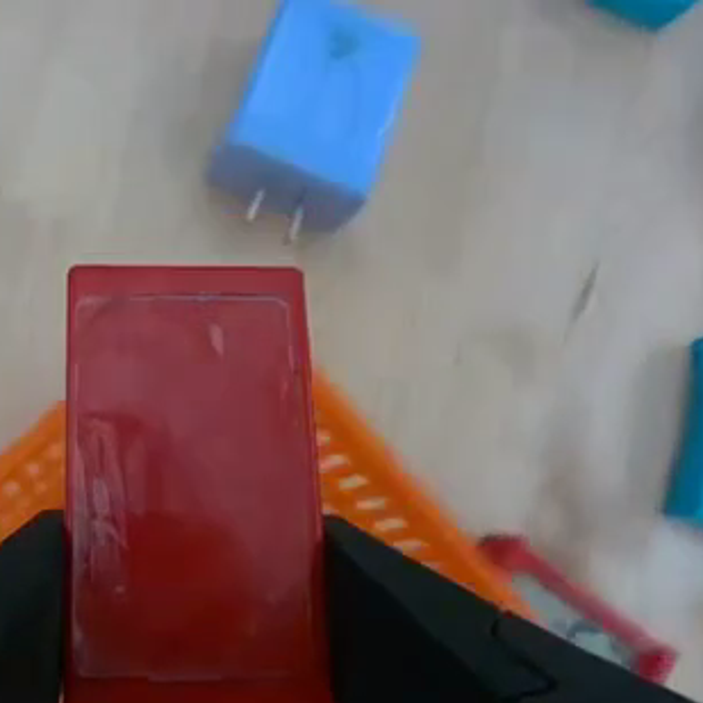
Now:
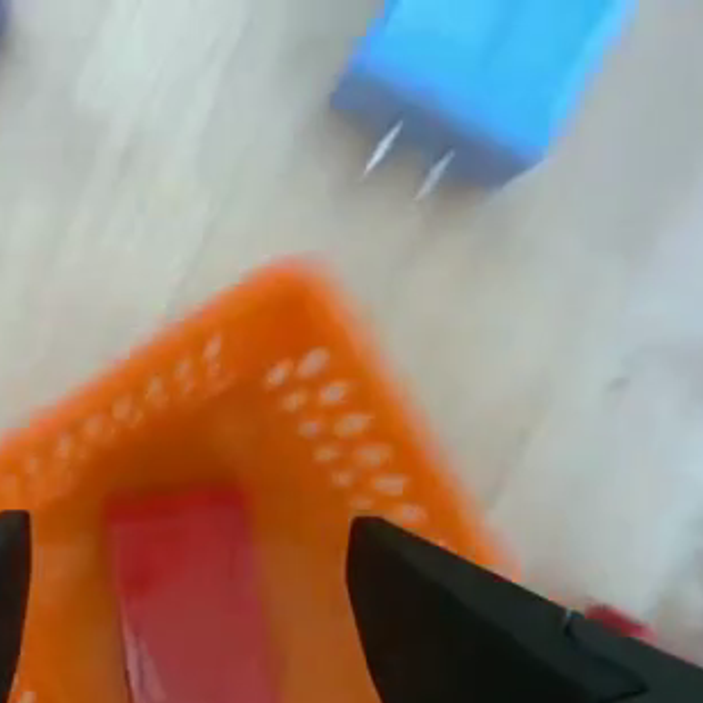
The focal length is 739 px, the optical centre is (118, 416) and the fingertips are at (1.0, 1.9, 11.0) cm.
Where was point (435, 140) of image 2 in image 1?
[292, 192]
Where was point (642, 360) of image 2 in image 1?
[468, 341]
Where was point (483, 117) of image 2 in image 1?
[322, 169]
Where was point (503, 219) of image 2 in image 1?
[351, 247]
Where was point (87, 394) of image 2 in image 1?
[62, 412]
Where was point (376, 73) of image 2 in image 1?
[241, 145]
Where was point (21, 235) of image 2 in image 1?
out of view
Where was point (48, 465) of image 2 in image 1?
[45, 466]
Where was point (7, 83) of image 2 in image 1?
out of view
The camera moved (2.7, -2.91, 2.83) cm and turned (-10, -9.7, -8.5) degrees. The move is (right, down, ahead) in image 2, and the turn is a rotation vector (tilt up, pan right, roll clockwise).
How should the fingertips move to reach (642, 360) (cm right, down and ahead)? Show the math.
Match in image 1: (468, 341)
Lens distortion: small
Without the rotation = (468, 341) rotated by (10, 9.7, 8.5) degrees = (669, 263)
Parallax in y = 263 - 360 = -97 px
Pixels from centre = 263 - 416 = -153 px
Depth = (focal length * move down - pixels from centre * move ahead) / parallax = (739 * (-2.91) - (-153) * 2.83) / (-97) = (-2150.49 - (-432.99)) / (-97) = -1717.5 / (-97) = 17.7 cm
Right of the camera: about 12.7 cm
Down from the camera: about -1.4 cm
From the fingertips = (right, down, depth) - fingertips = (12.7, -1.4, 17.7) - (1.0, 1.9, 11.0) = (11.7, -3.3, 6.7) cm
If I closed now, would that point be between the fingertips? no
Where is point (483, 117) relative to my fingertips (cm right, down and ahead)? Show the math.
Match in image 1: (322, 169)
Lens distortion: small
Without the rotation = (322, 169) rotated by (10, 9.7, 8.5) degrees = (539, 40)
Parallax in y = 40 - 117 = -77 px
Pixels from centre = 40 - 416 = -376 px
Depth = (focal length * move down - pixels from centre * move ahead) / parallax = (739 * (-2.91) - (-376) * 2.83) / (-77) = (-2150.49 - (-1064.08)) / (-77) = -1086.41 / (-77) = 14.1 cm
Right of the camera = (x - centre x) * depth / focal length = (483 - 118) * 14.1 / 739 = 7.0 cm
Down from the camera = (y - centre y) * depth / focal length = (117 - 416) * 14.1 / 739 = -5.7 cm
From the fingertips = (right, down, depth) - fingertips = (7.0, -5.7, 14.1) - (1.0, 1.9, 11.0) = (6.0, -7.6, 3.1) cm
If I closed now, would that point be between the fingertips? no
